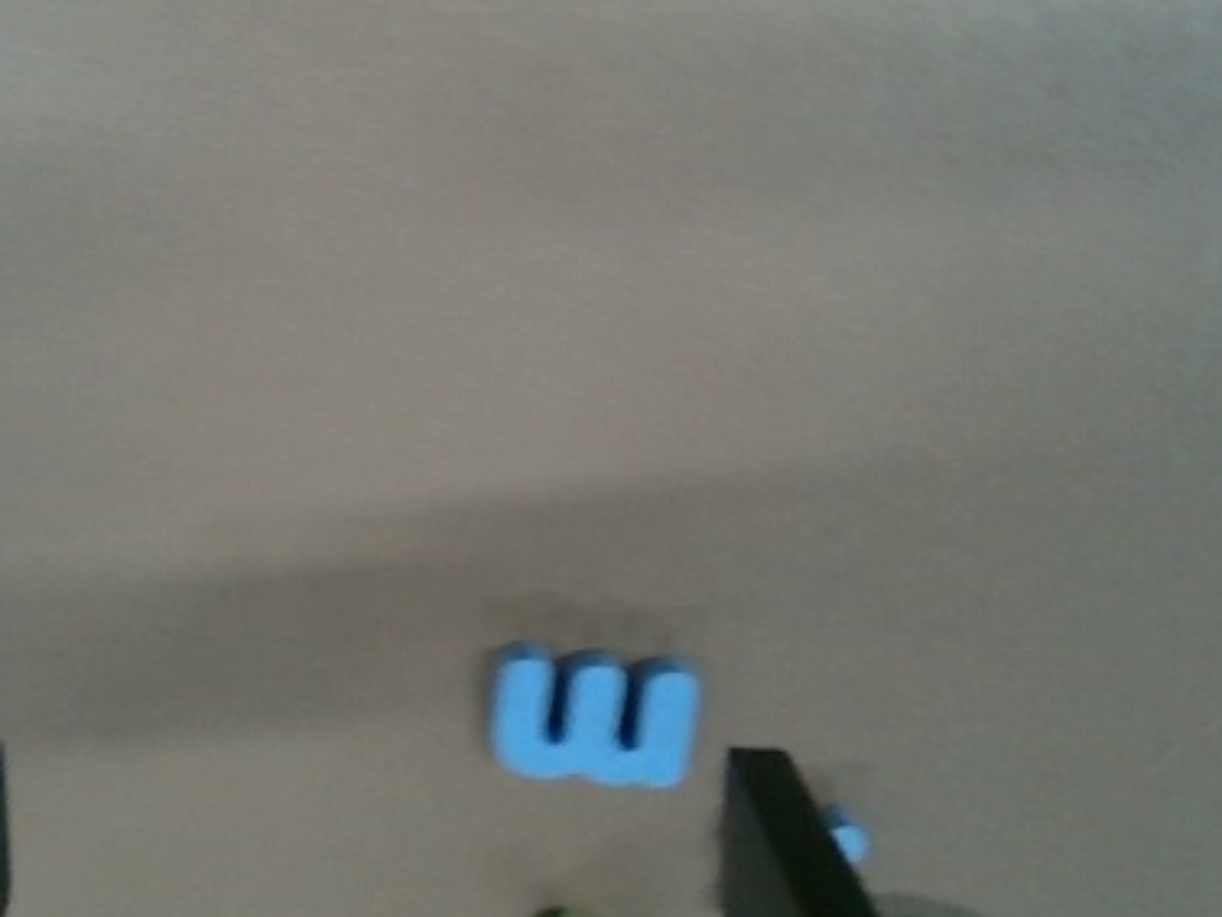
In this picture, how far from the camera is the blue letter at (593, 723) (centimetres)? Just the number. 23.4
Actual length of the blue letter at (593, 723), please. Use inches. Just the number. 1.5
